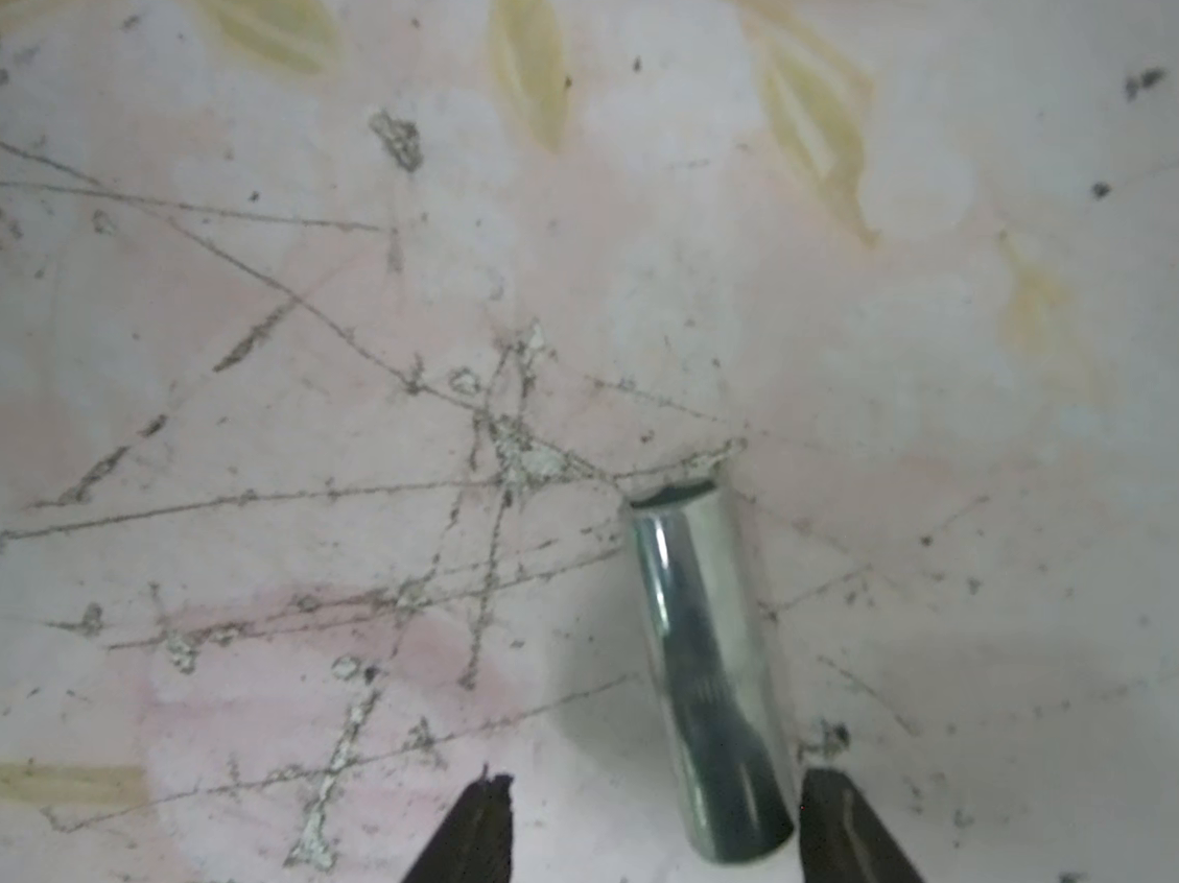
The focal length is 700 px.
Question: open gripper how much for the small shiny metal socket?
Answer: Something like 0.017 m.

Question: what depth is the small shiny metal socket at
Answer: Its depth is about 0.101 m.

